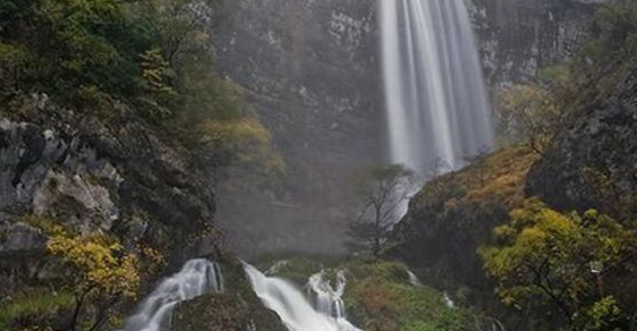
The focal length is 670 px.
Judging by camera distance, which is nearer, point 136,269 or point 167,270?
point 136,269

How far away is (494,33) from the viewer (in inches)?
2379

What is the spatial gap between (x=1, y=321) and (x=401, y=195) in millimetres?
33327

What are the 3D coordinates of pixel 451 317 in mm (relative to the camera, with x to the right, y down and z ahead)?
(5341, 6137, 27276)

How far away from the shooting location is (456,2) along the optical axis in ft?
199

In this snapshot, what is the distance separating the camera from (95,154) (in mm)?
21915

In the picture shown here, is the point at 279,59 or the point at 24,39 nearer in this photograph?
the point at 24,39

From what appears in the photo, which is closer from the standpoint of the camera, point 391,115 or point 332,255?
point 332,255

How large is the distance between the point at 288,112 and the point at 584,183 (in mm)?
31110

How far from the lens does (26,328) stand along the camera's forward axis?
1694 cm

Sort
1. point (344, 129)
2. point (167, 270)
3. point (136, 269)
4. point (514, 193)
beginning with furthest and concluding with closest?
point (344, 129) > point (514, 193) > point (167, 270) > point (136, 269)

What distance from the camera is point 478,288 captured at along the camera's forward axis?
98.0ft

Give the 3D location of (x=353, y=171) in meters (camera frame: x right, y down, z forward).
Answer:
(2.69, 0.50, 53.25)

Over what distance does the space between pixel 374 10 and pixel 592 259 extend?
4470cm

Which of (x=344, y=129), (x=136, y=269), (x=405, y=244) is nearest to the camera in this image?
(x=136, y=269)

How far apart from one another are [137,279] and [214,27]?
35672 millimetres

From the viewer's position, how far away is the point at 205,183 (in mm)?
27256

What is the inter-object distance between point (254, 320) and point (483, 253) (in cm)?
1081

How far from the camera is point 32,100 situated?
20477 mm

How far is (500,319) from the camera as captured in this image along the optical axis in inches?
1078

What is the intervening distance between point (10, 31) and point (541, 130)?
23.4 m

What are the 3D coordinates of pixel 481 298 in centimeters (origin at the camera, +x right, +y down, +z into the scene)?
(695, 572, 2918)

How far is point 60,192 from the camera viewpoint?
806 inches
